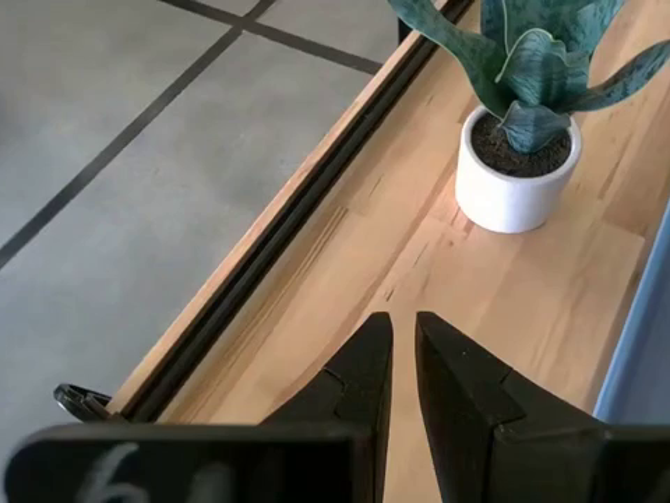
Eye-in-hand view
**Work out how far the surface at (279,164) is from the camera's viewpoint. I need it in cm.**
It's about 161.2 centimeters away.

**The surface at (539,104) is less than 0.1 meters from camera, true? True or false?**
False.

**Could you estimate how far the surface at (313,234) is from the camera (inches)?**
It's about 16.9 inches away.

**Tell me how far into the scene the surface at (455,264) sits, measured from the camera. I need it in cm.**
It's roughly 39.2 centimeters from the lens.

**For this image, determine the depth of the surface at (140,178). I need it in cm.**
Looks like 167.9 centimeters.

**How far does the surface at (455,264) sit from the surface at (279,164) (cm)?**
It's about 129.5 centimeters.

